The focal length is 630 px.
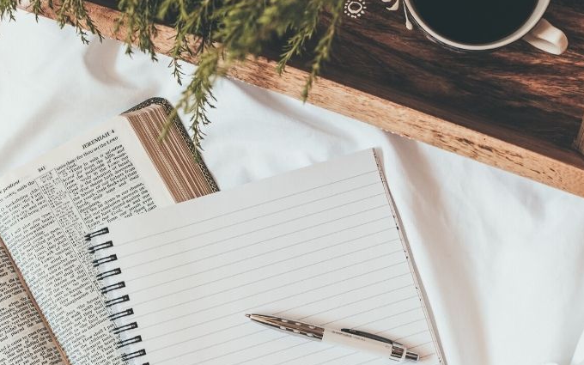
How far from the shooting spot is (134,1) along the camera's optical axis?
0.45 metres

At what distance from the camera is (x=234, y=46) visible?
1.38ft

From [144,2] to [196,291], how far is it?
12.9 inches

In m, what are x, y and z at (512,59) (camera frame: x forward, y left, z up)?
(0.63, -0.22, 0.12)

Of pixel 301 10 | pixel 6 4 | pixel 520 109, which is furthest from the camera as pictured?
pixel 520 109

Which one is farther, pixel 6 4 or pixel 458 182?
pixel 458 182

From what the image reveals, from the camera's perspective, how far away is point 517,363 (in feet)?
2.35

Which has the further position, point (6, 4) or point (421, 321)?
point (421, 321)

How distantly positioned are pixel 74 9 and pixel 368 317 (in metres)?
0.44

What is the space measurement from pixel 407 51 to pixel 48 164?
0.42 metres

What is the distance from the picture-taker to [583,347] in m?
0.69

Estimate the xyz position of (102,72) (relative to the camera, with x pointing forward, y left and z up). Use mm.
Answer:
(763, 229, 133)

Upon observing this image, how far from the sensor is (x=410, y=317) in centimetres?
71

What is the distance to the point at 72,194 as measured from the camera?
0.73 meters

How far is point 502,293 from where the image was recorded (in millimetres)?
721

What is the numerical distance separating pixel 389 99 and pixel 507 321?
0.30 metres

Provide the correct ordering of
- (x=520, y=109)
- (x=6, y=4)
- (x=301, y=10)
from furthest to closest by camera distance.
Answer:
1. (x=520, y=109)
2. (x=6, y=4)
3. (x=301, y=10)

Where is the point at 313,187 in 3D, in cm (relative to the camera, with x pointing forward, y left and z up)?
(72, -2, -1)

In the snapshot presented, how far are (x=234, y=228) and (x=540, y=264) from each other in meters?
0.35

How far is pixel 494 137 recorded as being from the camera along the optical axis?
59 cm

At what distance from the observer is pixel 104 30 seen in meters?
0.64

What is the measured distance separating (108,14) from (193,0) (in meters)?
0.12
